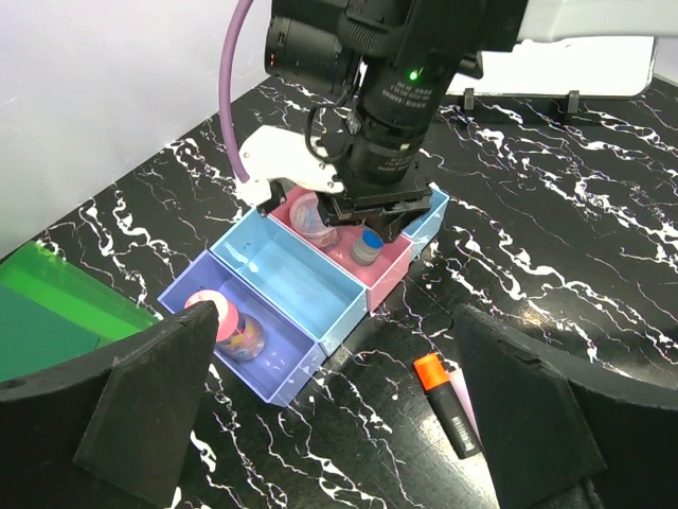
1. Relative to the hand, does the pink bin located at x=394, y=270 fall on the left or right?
Right
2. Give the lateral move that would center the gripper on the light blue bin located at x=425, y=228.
Right 9.6 centimeters
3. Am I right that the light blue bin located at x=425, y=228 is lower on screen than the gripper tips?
No
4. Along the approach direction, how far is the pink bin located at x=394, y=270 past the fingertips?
20.0 centimeters
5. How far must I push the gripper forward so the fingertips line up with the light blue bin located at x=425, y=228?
24.5 centimeters
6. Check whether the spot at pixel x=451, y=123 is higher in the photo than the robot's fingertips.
Yes
